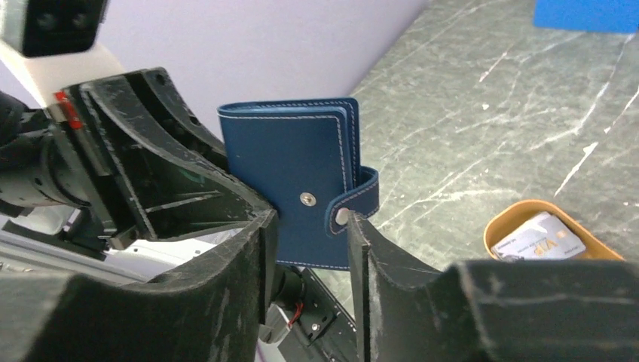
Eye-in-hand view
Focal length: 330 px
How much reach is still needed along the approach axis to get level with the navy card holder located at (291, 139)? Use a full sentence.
Along where the gripper points, the separation between its tips and the navy card holder is 4.4 centimeters.
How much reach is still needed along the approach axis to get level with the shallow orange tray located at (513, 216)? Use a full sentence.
Along where the gripper points, the separation between its tips and the shallow orange tray is 16.7 centimeters.
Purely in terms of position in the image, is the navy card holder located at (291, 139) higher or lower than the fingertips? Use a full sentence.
In the image, the navy card holder located at (291, 139) appears higher than the fingertips.
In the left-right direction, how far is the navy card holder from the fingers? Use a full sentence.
The left/right displacement of the navy card holder relative to the tool tip is 1.2 centimeters left.
